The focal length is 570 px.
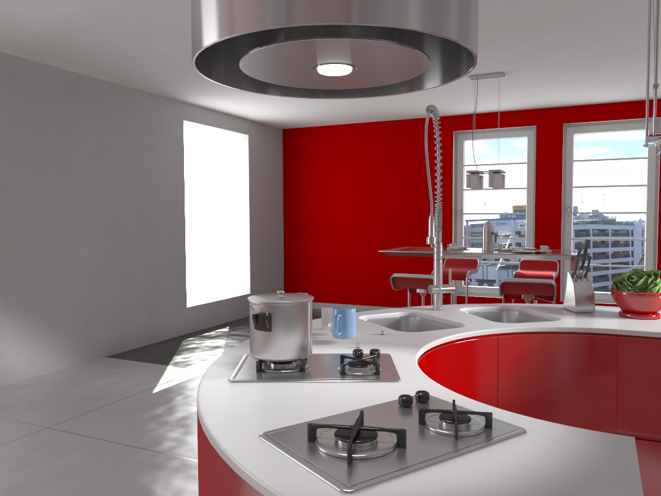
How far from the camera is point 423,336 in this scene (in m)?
2.06

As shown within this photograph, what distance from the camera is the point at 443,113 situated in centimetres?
713

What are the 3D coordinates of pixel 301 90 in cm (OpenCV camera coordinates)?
(-8, -45, 163)

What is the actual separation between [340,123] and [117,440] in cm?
551

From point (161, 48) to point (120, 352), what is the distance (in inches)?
115

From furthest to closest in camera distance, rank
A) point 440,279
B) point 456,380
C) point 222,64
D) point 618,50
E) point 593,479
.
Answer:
point 618,50 > point 440,279 > point 456,380 > point 222,64 > point 593,479

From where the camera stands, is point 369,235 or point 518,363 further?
point 369,235

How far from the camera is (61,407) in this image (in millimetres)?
3986

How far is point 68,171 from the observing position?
501 centimetres

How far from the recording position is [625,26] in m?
3.91

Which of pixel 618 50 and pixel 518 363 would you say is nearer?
pixel 518 363

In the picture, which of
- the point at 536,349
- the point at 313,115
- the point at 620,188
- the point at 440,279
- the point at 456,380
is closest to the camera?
the point at 456,380

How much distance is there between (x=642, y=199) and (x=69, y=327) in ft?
20.3

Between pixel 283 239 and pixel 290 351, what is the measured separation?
6910 millimetres

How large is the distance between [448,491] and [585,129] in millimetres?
6722

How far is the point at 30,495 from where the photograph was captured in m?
2.71

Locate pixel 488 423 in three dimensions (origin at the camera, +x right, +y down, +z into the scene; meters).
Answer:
(0.32, 0.35, 1.15)

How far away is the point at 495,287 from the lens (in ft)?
23.9

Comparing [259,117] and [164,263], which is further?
[259,117]

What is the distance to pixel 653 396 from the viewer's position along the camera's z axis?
2.15 metres

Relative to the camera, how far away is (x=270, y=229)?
8.10 metres

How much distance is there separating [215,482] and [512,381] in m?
1.46

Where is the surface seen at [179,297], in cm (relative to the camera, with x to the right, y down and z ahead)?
(-168, 55, 636)
